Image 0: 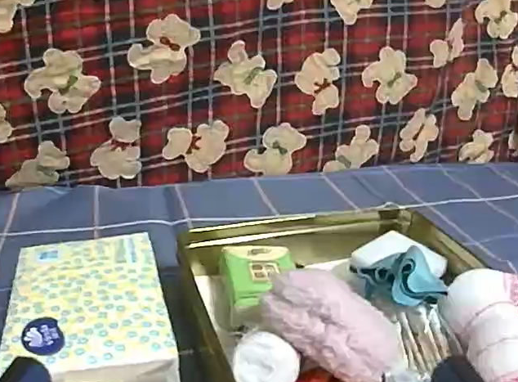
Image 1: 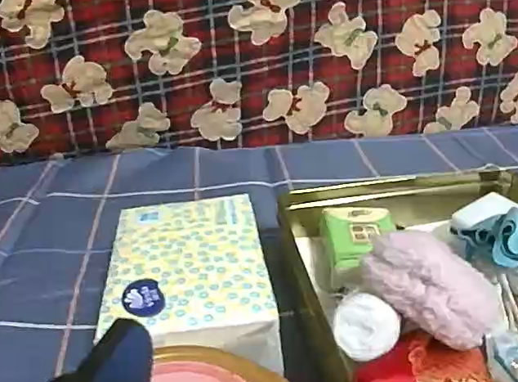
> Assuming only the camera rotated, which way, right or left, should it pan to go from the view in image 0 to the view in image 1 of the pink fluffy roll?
Left.
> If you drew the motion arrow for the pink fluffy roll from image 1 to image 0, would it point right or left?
Left.
